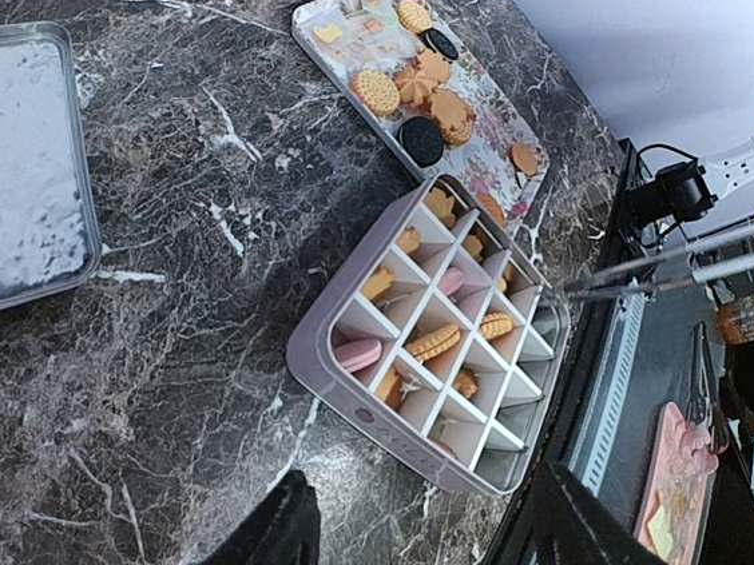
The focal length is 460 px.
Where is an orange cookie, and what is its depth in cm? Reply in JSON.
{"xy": [372, 87], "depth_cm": 38.6}
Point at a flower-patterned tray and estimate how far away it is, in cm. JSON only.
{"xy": [479, 163], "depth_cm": 46.8}
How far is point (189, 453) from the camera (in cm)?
21.7
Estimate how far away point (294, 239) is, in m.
0.309
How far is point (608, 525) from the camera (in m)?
0.064
